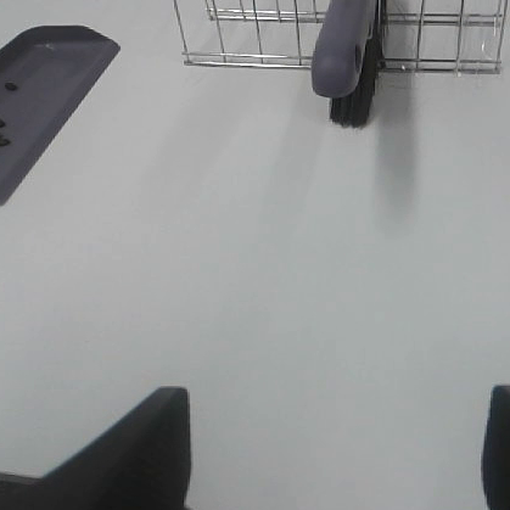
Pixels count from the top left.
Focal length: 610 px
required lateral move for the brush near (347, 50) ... Right
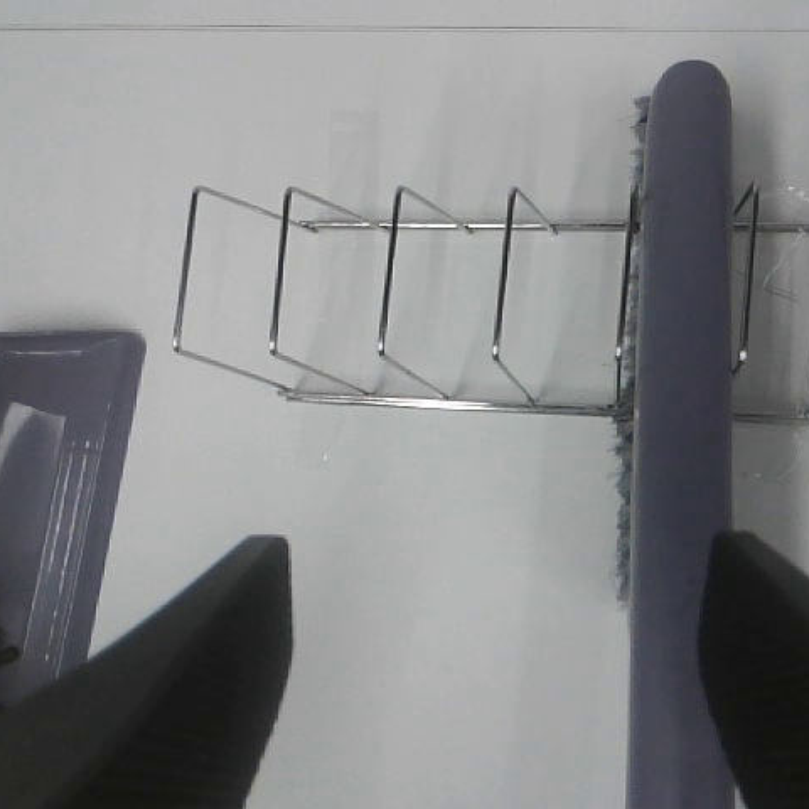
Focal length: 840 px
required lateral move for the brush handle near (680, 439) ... Right
